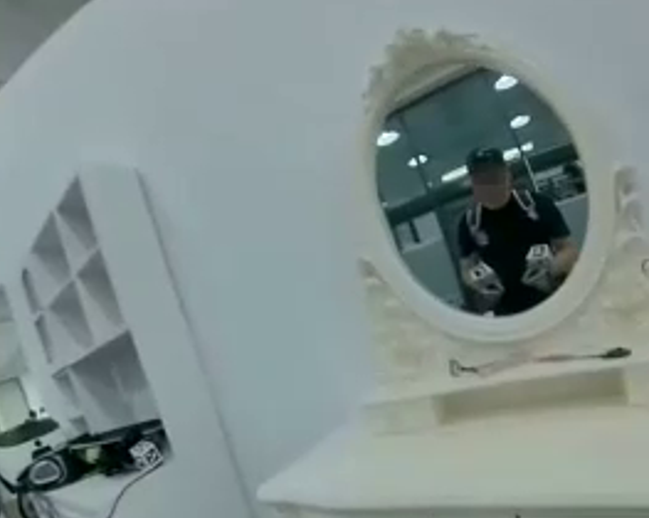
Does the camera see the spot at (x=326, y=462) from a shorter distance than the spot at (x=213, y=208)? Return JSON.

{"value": true}

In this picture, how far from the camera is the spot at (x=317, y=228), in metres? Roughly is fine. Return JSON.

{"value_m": 1.01}

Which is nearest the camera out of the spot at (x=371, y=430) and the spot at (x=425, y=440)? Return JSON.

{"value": "spot at (x=425, y=440)"}

